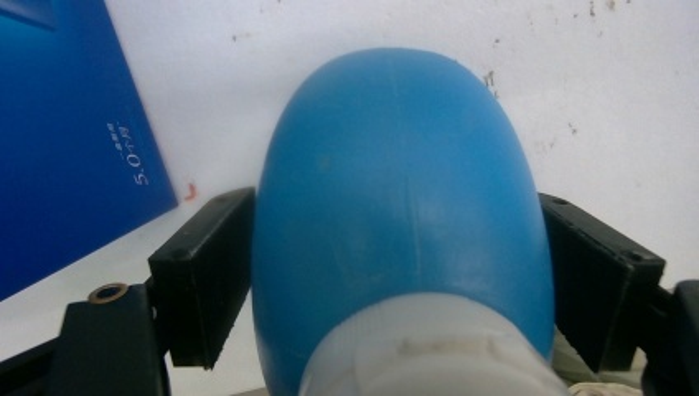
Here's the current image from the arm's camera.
Distance to point (205, 141) exceeds distance to point (103, 124) by how much?
A) 2 cm B) 4 cm
B) 4 cm

Distance to point (652, 37) exceeds distance to point (231, 266) by how much?
A) 11 cm B) 6 cm
A) 11 cm

Distance to point (229, 353) exceeds distance to point (37, 147) by how much?
A) 12 cm B) 6 cm C) 2 cm D) 3 cm
A) 12 cm

